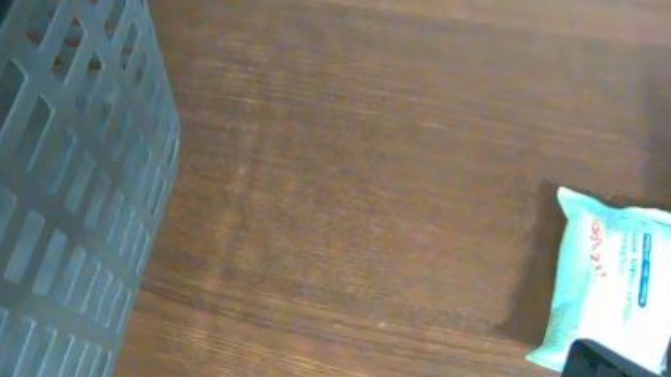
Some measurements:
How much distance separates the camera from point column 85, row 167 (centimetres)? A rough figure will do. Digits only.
26
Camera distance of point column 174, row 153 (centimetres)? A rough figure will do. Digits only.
42
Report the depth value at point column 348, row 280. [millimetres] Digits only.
396
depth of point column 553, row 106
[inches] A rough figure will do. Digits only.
17
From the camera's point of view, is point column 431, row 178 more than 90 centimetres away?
No
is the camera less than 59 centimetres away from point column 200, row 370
Yes
